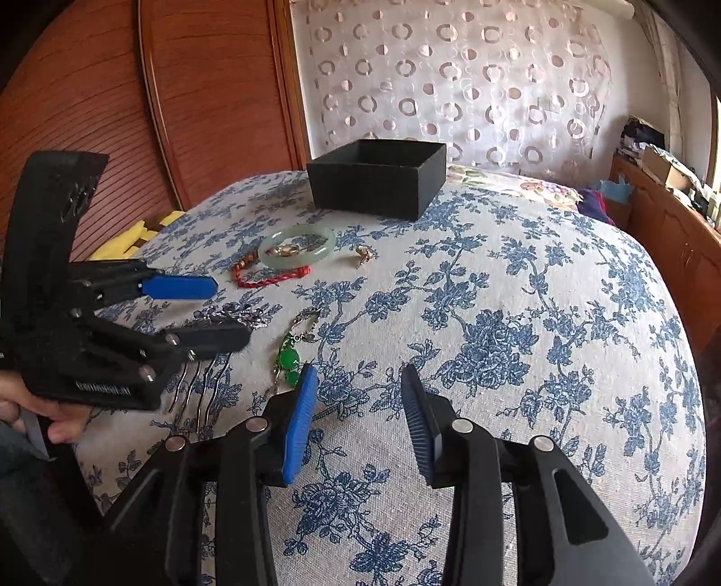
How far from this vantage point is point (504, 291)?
0.184 metres

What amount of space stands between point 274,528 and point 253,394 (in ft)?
0.256

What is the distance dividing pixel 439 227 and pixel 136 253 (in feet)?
1.393

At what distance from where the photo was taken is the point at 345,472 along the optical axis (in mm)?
112

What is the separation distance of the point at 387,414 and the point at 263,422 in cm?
7.6

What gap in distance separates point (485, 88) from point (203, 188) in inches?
73.36

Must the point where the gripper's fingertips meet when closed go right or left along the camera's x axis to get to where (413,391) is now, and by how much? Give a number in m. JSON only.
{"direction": "right", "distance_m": 0.019}

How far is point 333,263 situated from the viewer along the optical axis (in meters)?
0.228

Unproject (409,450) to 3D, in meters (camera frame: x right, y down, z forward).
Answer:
(0.024, 0.069, 0.117)

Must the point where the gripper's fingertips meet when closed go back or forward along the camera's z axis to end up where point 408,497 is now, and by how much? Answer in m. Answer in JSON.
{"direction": "back", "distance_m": 0.029}

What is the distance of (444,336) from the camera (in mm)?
163

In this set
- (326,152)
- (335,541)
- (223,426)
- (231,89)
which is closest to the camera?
(335,541)

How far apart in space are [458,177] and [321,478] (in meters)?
1.281

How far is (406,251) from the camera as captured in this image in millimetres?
231

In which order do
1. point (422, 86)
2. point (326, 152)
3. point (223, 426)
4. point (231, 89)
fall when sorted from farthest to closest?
point (326, 152)
point (422, 86)
point (231, 89)
point (223, 426)

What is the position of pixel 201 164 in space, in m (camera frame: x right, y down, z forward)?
(-0.597, -0.528, 0.830)

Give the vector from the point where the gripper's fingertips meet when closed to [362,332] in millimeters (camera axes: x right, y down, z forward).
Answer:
(1, -19, 43)

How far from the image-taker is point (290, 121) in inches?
46.59

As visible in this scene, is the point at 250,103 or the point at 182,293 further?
the point at 250,103

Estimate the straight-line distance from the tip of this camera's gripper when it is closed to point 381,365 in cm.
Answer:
2.7

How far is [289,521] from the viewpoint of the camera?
95 mm

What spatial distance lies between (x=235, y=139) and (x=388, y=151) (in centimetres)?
95.7

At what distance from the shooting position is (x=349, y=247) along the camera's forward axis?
0.243m

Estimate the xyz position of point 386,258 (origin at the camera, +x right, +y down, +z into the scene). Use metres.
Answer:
(0.022, -0.037, 0.225)

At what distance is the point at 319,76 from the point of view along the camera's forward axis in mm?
1685

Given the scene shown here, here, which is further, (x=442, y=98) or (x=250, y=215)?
(x=442, y=98)

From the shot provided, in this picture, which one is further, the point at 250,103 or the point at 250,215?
the point at 250,103
